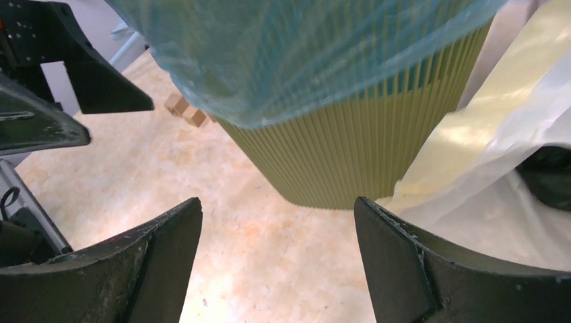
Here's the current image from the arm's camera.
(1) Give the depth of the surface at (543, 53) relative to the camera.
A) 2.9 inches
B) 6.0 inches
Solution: B)
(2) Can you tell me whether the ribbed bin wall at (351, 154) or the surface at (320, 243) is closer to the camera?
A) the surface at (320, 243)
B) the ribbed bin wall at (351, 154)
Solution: B)
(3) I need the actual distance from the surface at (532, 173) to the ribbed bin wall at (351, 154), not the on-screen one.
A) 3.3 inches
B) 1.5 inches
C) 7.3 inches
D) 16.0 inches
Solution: C)
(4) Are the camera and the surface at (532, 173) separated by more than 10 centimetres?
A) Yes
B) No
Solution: A)
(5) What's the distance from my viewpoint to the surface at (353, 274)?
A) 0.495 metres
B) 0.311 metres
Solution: B)
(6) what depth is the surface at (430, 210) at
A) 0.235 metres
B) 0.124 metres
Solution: A)
